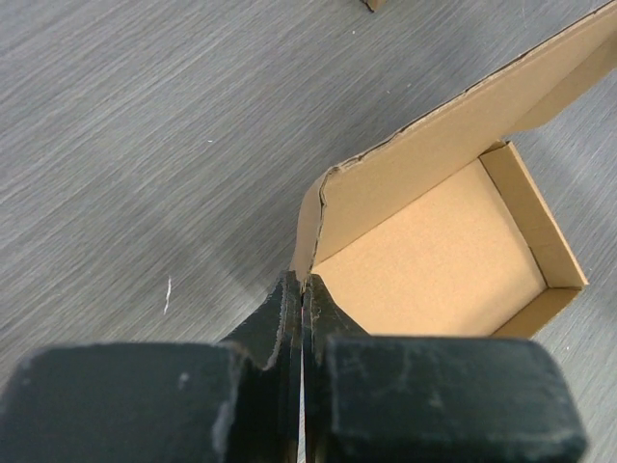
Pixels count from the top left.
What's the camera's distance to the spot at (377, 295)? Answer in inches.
Approximately 11.0 inches.
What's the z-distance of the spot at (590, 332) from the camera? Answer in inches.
Roughly 13.3 inches.
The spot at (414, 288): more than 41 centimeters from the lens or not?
No
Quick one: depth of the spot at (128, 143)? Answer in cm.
Somewhere near 26.1 centimeters.
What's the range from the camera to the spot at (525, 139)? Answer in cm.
Around 34.6 centimeters.
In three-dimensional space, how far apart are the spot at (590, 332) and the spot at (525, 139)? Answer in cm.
Straight line: 18.4 centimeters.
